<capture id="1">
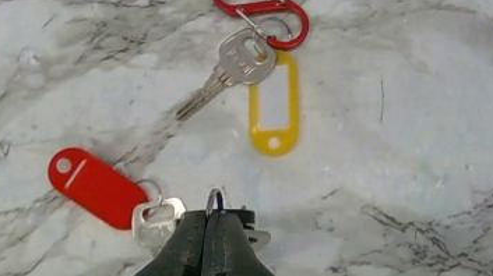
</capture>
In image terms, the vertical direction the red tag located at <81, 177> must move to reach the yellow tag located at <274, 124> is up.
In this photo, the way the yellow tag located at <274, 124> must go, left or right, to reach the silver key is left.
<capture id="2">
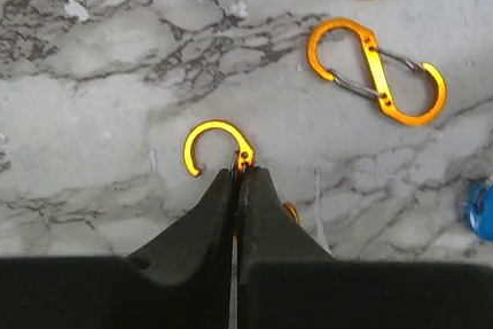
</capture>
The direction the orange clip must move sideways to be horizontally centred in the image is left.
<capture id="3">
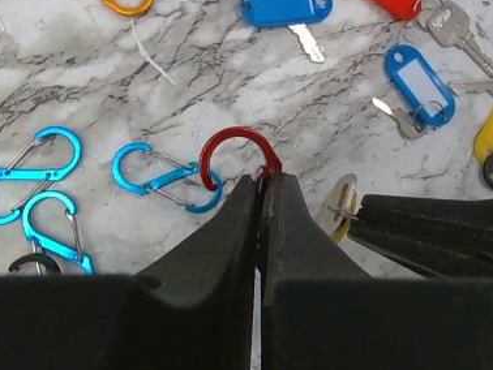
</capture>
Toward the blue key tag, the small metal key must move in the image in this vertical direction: down.
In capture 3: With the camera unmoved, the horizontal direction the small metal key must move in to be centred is left.
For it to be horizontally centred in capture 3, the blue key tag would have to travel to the left.
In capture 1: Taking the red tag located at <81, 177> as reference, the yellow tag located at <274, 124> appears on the right side in the photo.
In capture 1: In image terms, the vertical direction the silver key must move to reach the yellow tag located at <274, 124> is up.
